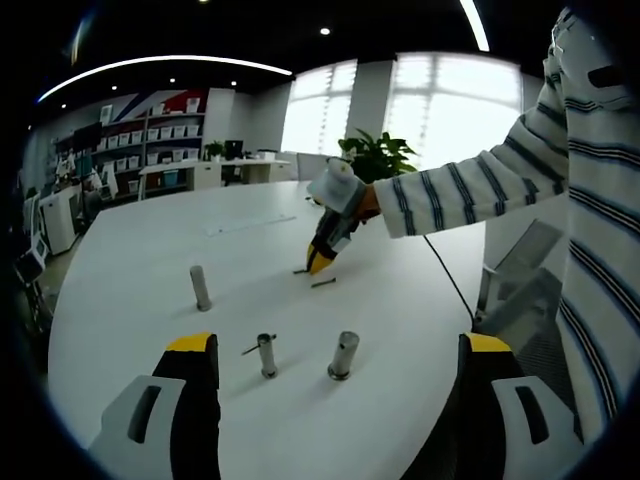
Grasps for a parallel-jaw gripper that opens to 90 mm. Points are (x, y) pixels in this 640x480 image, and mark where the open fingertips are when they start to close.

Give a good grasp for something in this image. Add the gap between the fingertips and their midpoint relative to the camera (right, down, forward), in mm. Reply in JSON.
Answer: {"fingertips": [[328, 353], [359, 358]], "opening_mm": 34, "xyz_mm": [10, 116, 197]}

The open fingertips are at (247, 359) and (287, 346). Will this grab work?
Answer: Yes

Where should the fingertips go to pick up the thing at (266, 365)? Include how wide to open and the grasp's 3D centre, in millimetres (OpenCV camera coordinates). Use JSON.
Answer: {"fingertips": [[246, 340], [291, 369]], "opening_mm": 58, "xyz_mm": [-67, 111, 183]}

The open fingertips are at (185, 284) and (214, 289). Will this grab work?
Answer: Yes

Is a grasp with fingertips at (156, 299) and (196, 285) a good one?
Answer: No

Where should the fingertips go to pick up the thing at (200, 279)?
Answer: [[187, 290], [213, 284]]

